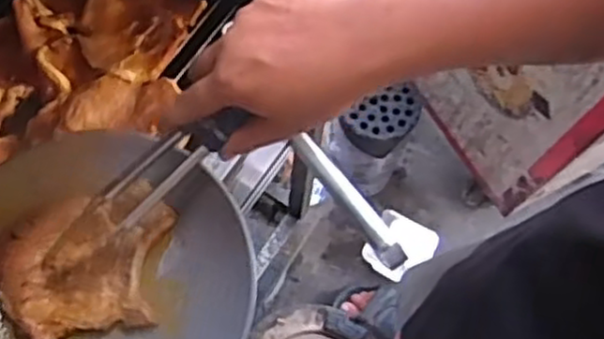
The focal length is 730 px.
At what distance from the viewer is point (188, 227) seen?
571 millimetres

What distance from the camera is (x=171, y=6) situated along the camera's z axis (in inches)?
31.13

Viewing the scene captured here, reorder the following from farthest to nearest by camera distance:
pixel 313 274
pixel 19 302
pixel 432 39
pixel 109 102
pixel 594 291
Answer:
pixel 313 274 → pixel 109 102 → pixel 19 302 → pixel 432 39 → pixel 594 291

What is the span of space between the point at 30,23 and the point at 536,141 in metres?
0.812

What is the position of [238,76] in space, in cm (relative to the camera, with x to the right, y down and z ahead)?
(-4.1, -6.0, 46.1)

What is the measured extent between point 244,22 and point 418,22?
0.362 feet

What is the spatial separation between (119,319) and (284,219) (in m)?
0.919

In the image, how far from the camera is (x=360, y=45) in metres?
0.449

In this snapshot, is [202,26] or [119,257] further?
[202,26]

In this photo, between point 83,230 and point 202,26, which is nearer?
point 83,230

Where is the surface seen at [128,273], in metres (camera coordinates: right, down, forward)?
(-0.135, 0.081, 0.553)

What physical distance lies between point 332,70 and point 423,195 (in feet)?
4.336

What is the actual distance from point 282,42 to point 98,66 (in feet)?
1.163

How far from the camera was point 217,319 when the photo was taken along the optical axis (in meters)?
0.549

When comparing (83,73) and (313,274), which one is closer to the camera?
(83,73)

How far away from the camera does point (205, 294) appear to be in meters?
0.556

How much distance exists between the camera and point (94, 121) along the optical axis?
720 mm

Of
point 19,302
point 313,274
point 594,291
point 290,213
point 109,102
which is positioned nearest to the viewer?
point 594,291

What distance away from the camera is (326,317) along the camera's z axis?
1.288m

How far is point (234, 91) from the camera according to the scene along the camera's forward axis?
46.6 cm

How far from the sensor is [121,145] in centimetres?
58.1

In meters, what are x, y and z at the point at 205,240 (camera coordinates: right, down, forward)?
(-0.077, 0.056, 0.570)

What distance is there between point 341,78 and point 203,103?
9.6cm
